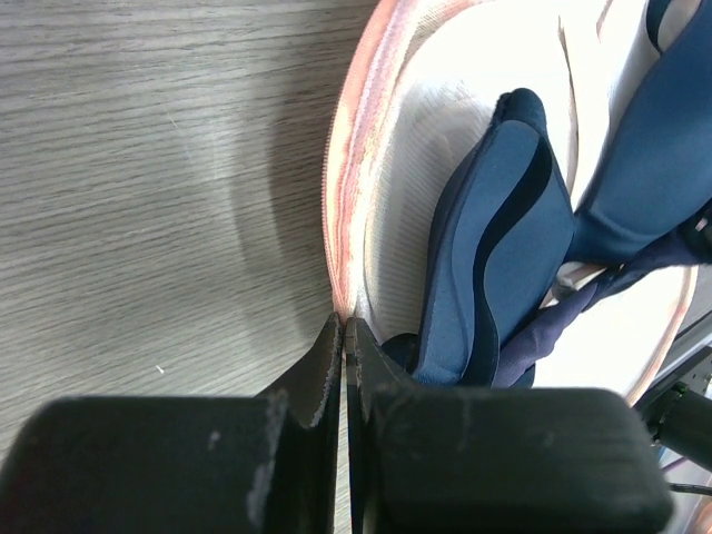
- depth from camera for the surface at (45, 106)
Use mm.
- 116 mm
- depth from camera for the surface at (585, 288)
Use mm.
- 236 mm
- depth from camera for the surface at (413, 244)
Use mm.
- 187 mm
